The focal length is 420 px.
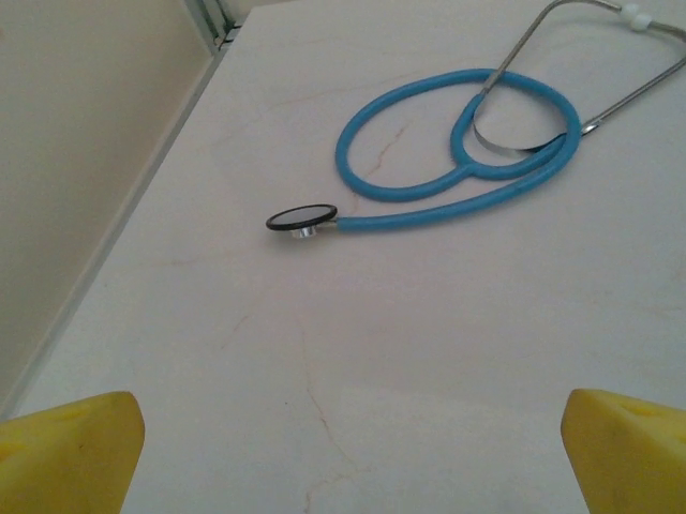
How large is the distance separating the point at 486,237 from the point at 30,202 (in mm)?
334

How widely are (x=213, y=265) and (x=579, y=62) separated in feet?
0.991

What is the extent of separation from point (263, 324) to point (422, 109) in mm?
199

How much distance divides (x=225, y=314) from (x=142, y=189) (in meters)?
0.202

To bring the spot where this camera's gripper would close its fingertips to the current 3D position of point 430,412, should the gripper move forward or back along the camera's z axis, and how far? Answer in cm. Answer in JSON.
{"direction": "forward", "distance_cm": 10.6}

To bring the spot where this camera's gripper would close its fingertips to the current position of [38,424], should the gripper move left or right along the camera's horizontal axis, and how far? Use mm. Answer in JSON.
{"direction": "left", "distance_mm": 57}

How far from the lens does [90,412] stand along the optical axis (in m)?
0.080

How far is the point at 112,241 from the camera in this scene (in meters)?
0.365

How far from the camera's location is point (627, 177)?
24.5 centimetres

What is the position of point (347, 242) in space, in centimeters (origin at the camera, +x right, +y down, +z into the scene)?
(0.3, -0.9, 26.6)

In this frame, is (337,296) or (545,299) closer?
(545,299)

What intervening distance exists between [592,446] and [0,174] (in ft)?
1.250

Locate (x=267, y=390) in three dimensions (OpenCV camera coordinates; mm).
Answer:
(-41, 72, 225)

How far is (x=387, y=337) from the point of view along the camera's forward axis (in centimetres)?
22.6

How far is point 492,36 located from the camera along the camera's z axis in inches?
13.74

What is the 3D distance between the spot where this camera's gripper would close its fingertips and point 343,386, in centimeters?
12.8

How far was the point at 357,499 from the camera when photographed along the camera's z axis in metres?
0.187

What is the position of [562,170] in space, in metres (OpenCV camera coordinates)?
(0.135, -0.053, 0.259)

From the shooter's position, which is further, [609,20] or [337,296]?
[609,20]

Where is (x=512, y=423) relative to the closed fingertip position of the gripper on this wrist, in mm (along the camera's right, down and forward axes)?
(75, 41, 95)

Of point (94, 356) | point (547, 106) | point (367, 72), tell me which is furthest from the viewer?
point (367, 72)

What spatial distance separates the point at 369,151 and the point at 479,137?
7.7 cm

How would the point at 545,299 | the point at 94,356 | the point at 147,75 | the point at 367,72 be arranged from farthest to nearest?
the point at 147,75 → the point at 367,72 → the point at 94,356 → the point at 545,299

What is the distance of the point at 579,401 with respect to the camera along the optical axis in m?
0.088

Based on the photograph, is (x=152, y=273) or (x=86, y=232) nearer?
(x=152, y=273)

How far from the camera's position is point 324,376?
0.728 feet

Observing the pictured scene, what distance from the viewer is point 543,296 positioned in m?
0.218
